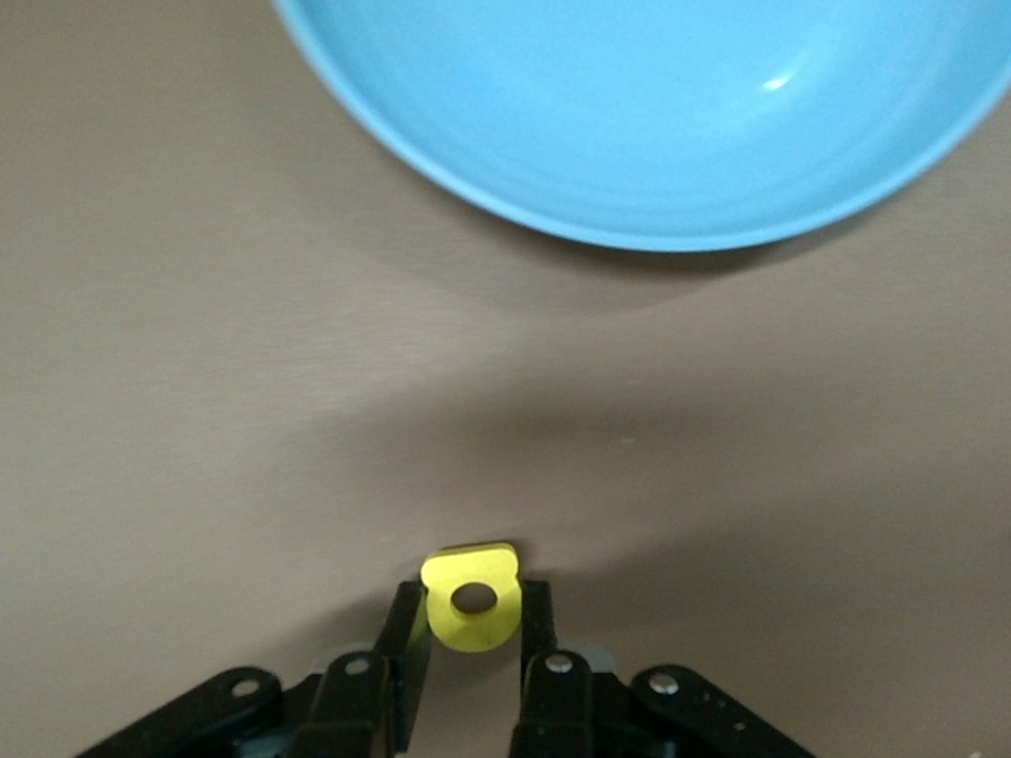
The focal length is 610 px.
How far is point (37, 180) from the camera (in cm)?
16.4
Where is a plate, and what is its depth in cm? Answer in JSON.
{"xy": [637, 125], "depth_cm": 16.6}
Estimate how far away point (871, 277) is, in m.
0.17
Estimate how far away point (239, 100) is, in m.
0.17
